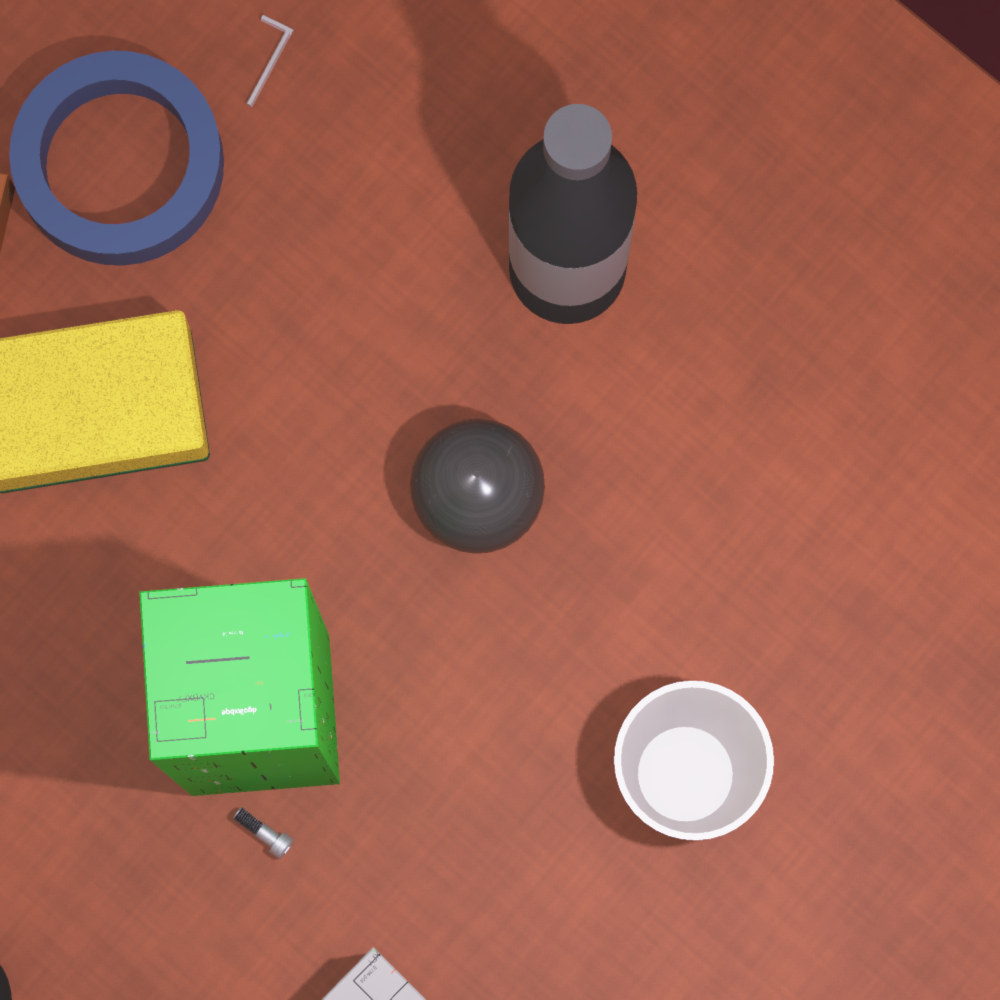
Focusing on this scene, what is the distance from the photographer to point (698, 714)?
154.6 cm

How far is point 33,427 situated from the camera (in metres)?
1.565

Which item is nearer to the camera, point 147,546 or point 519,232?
point 519,232

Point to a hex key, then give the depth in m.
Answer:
[273, 58], 1.633 m

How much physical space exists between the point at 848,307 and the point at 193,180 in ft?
1.111

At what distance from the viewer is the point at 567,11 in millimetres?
1641

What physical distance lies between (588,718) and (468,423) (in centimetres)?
16.0

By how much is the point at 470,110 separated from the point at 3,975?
0.496 m

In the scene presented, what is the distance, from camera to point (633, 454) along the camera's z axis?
5.249 ft

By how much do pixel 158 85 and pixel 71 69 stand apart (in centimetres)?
4.5

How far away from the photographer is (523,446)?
5.077 ft

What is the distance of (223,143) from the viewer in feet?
5.343

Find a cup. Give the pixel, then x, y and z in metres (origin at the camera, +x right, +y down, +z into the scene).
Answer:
[694, 760], at (0.096, 0.129, 1.569)

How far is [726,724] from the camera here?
1.540 meters

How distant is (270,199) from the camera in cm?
162.3

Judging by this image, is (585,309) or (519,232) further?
(585,309)

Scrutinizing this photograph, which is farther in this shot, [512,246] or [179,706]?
[512,246]

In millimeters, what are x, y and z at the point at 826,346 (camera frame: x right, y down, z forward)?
(166, -78, 1609)

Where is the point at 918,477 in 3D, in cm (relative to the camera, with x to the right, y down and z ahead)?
(21.1, -1.1, 159.8)
